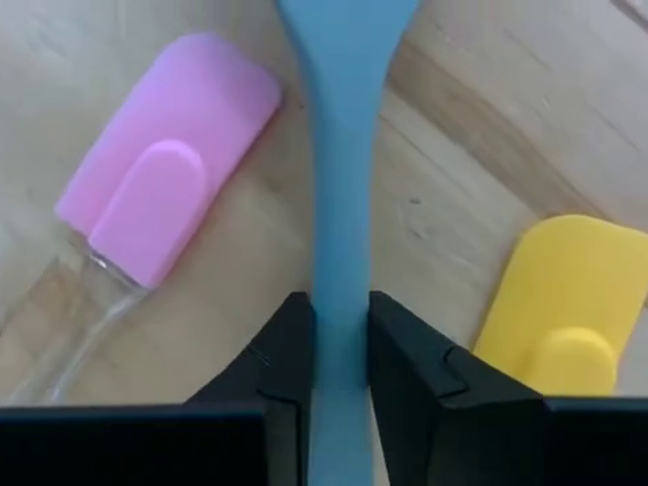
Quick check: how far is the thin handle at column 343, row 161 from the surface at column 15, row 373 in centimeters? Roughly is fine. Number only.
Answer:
9
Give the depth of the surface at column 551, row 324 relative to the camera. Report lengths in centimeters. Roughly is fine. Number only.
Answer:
9
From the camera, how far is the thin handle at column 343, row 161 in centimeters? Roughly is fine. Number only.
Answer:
9
